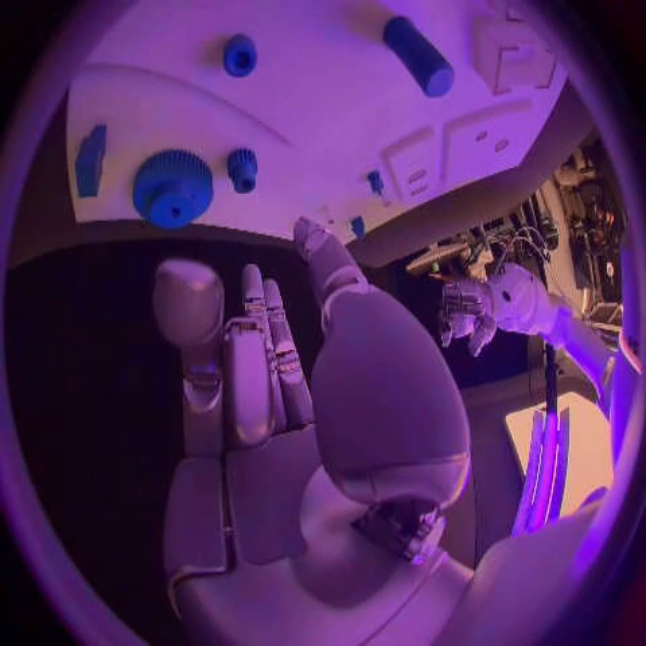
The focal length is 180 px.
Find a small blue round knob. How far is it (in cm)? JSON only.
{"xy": [241, 164], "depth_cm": 9.8}
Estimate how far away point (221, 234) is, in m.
0.19
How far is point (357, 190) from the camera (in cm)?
19.0
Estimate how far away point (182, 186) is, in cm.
8.6
